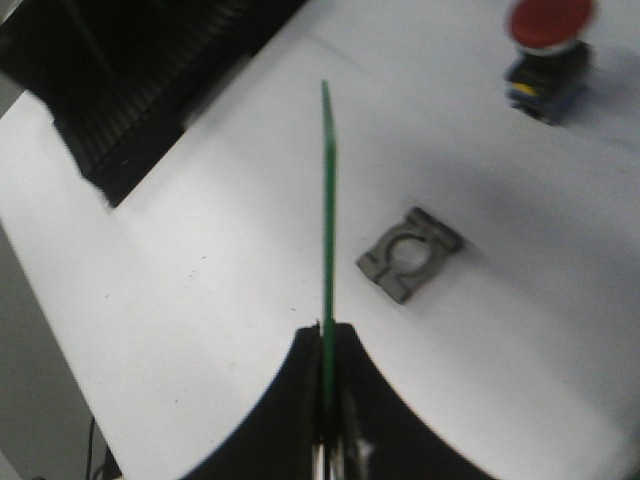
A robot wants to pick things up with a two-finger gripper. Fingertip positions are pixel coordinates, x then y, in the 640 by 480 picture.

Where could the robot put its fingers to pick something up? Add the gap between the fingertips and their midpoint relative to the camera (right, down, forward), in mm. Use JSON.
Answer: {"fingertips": [[310, 213], [367, 193]], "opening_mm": 39, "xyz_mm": [13, -15, 308]}

